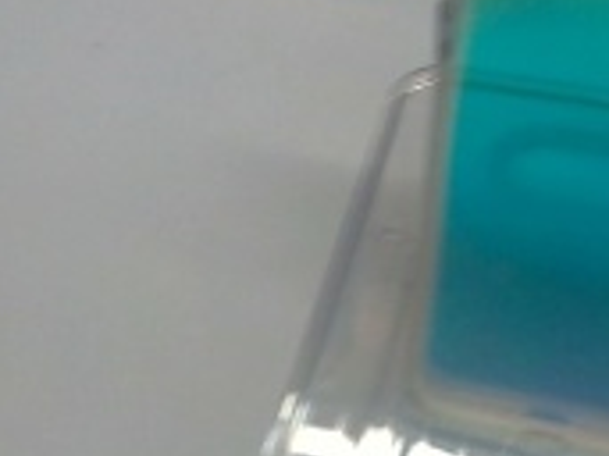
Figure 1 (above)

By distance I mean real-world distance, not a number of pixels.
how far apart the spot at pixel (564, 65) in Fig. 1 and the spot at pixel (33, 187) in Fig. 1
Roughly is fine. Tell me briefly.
Approximately 181 mm.
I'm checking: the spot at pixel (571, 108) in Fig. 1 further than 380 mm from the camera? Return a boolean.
False
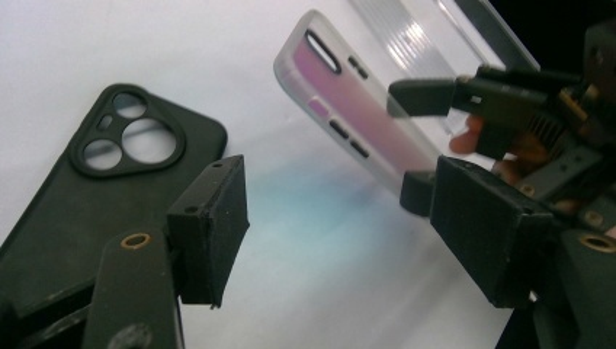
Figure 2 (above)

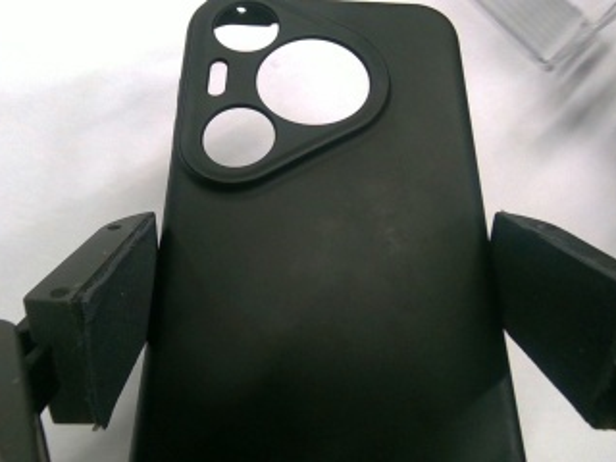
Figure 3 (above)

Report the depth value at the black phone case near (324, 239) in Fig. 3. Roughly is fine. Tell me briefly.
Approximately 93 mm.
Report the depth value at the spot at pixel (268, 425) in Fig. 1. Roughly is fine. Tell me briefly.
Somewhere near 210 mm.
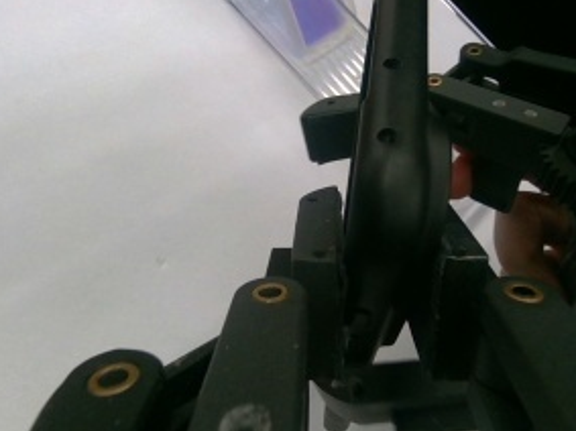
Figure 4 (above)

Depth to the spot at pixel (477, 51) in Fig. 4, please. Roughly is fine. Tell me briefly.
Looks like 180 mm.
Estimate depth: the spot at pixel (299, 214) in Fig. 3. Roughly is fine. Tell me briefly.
Its depth is about 94 mm.
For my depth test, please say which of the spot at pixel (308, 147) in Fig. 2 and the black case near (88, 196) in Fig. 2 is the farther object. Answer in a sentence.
The spot at pixel (308, 147) in Fig. 2 is the farther one.
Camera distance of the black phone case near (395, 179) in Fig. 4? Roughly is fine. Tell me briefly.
Roughly 76 mm.
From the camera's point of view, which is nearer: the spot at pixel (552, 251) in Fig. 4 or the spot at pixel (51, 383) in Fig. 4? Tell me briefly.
That would be the spot at pixel (552, 251) in Fig. 4.
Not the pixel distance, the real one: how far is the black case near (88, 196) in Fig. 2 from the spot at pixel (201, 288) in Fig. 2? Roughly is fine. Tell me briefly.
122 mm or so.
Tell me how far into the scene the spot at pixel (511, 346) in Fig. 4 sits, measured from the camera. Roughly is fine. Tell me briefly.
Roughly 60 mm from the viewpoint.
